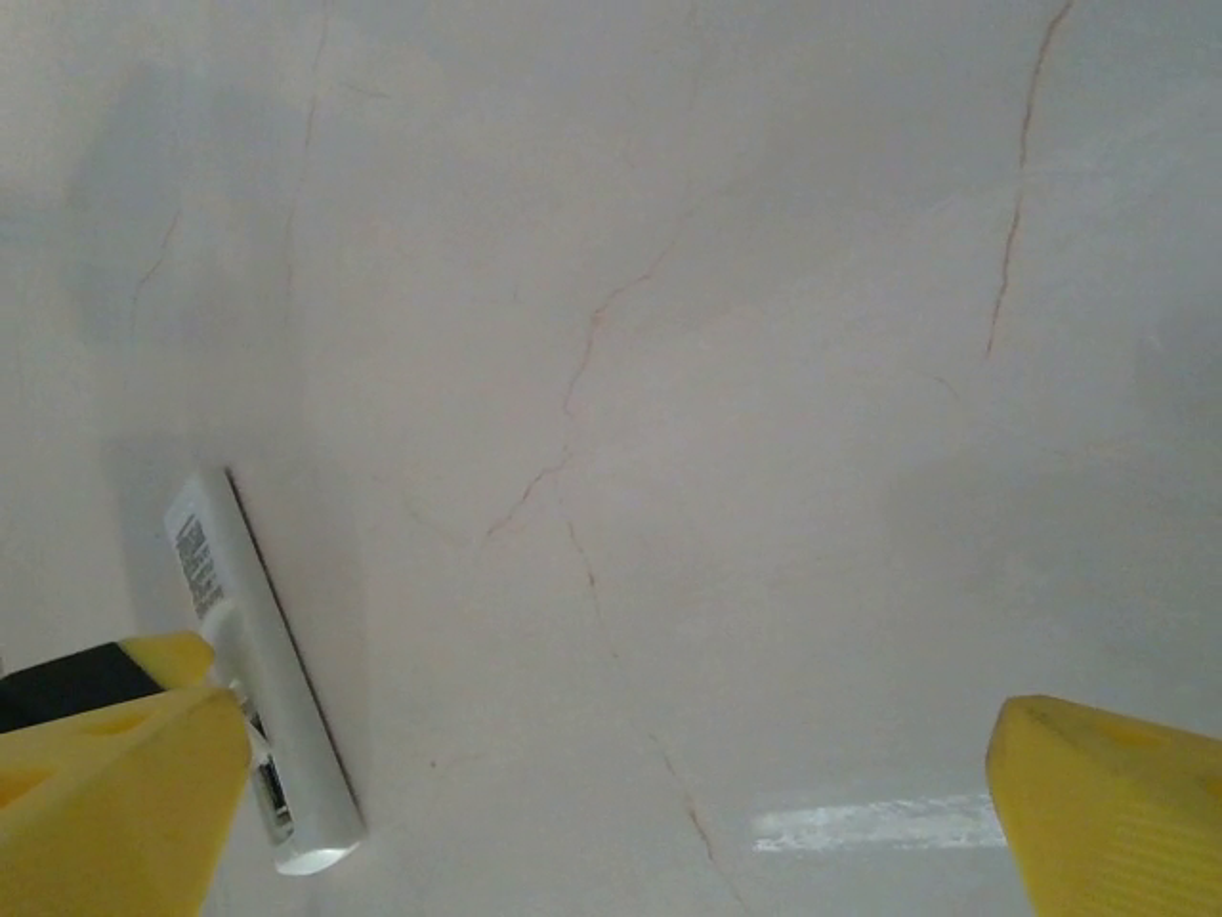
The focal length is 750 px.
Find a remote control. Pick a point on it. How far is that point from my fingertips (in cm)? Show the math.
Where the fingertips would meet: pixel (618, 727), depth ≈ 9.4 cm
Remote control: pixel (268, 698), depth ≈ 31.5 cm
Forward = object depth - fingertip depth = 31.5 - 9.4 = 22.1 cm
Right of the fingertips ≈ -14.5 cm
Down from the fingertips ≈ 6.8 cm
Distance = sqrt(forward^2 + right^2 + down^2) = sqrt(22.1^2 + (-14.5)^2 + 6.8^2) = 27.3 cm
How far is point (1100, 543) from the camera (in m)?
0.14
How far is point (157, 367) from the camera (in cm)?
39.3
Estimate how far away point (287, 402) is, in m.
0.32
